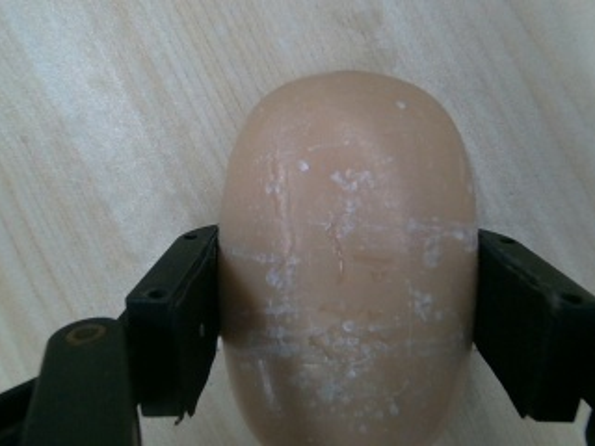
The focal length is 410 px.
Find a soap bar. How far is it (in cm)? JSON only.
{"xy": [348, 236], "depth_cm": 7.1}
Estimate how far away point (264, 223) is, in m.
0.073
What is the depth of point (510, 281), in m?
0.074
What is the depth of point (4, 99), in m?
0.104
